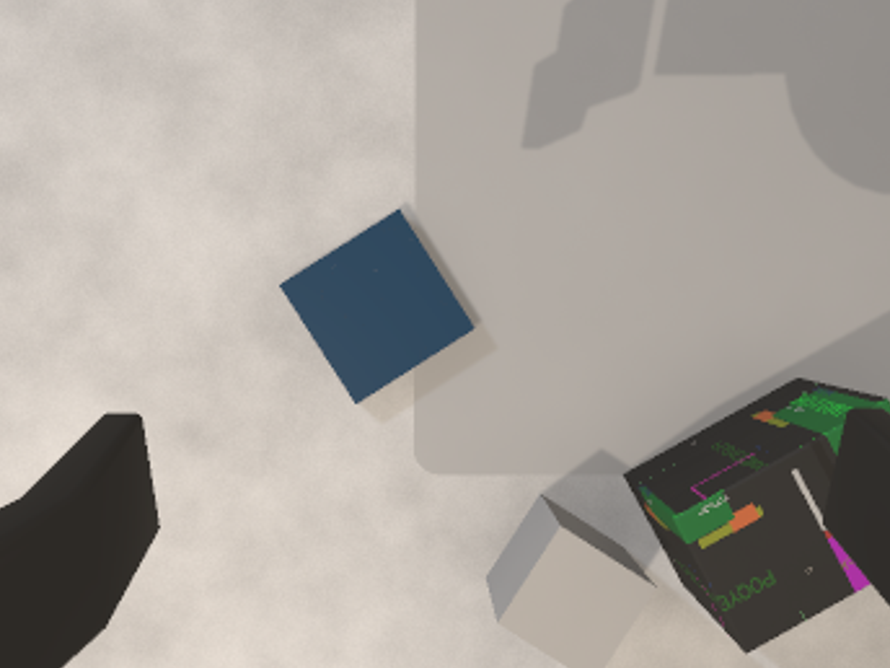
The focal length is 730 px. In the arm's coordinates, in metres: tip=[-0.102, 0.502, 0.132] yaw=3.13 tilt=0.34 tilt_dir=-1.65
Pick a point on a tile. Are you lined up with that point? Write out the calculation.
Tile: pixel (376, 306)
Where the gripper would land: (446, 366)
Offset right in the picture ≈ -0.024 m
Offset up in the picture ≈ 0.022 m
Picture right, in the arm's axes = (cos(yaw), sin(yaw)) = (cos(3.13), sin(3.13)) = (-1.000, 0.012)
Picture up, in the arm's axes = (-sin(yaw), cos(yaw)) = (-0.012, -1.000)
Move = offset right · picture right + offset up · picture up = -0.024 · (-1.000, 0.012) + 0.022 · (-0.012, -1.000) = (0.024, -0.022) m
Target = tip + move = (-0.102, 0.502) + (0.024, -0.022) = (-0.078, 0.480) m
Length of the move = √(0.024² + (-0.022)²) = 0.033 m
Lined up (within 0.02 m)? 0.033 ≥ 0.02, so no
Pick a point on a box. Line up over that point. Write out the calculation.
Box: pixel (756, 511)
Where the gripper would land: (446, 366)
Offset right in the picture ≈ 0.087 m
Offset up in the picture ≈ -0.037 m
Picture right, in the arm's axes = (cos(yaw), sin(yaw)) = (cos(3.13), sin(3.13)) = (-1.000, 0.012)
Picture up, in the arm's axes = (-sin(yaw), cos(yaw)) = (-0.012, -1.000)
Move = offset right · picture right + offset up · picture up = 0.087 · (-1.000, 0.012) + (-0.037) · (-0.012, -1.000) = (-0.087, 0.038) m
Target = tip + move = (-0.102, 0.502) + (-0.087, 0.038) = (-0.189, 0.540) m
Length of the move = √((-0.087)² + 0.038²) = 0.095 m
Lined up before moving (within 0.02 m)? 0.095 ≥ 0.02, so no
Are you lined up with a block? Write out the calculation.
Block: pixel (567, 589)
Where the gripper would land: (446, 366)
Offset right in the picture ≈ 0.036 m
Offset up in the picture ≈ -0.066 m
Picture right, in the arm's axes = (cos(yaw), sin(yaw)) = (cos(3.13), sin(3.13)) = (-1.000, 0.012)
Picture up, in the arm's axes = (-sin(yaw), cos(yaw)) = (-0.012, -1.000)
Move = offset right · picture right + offset up · picture up = 0.036 · (-1.000, 0.012) + (-0.066) · (-0.012, -1.000) = (-0.035, 0.066) m
Target = tip + move = (-0.102, 0.502) + (-0.035, 0.066) = (-0.137, 0.568) m
Length of the move = √((-0.035)² + 0.066²) = 0.075 m
Lined up (within 0.02 m)? 0.075 ≥ 0.02, so no
